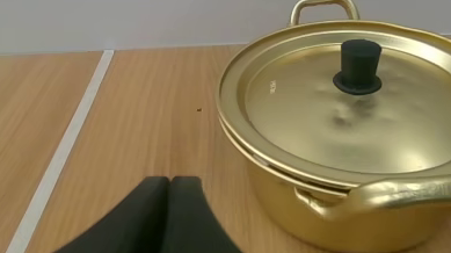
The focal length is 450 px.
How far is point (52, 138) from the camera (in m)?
0.365
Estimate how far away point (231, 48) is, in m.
0.475
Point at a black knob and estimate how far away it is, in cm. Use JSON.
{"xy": [357, 78], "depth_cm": 25.6}
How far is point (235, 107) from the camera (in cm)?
26.3
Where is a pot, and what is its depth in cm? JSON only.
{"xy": [368, 127], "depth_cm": 23.6}
